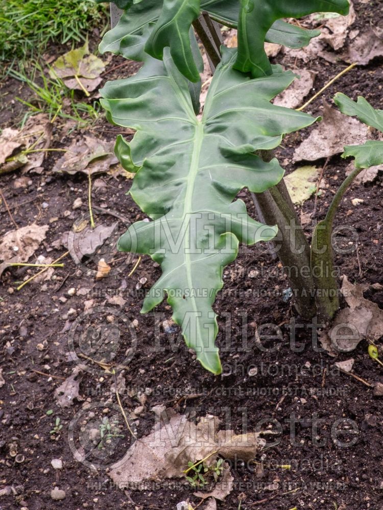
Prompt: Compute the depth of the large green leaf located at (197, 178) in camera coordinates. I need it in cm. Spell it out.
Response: Eighty-seven centimetres

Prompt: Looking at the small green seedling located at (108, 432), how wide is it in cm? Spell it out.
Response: Three centimetres

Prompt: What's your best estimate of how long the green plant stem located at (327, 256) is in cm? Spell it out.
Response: Nineteen centimetres

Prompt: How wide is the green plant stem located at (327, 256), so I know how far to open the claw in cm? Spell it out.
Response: Three centimetres

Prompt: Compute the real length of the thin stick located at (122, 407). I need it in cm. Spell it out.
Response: Ten centimetres

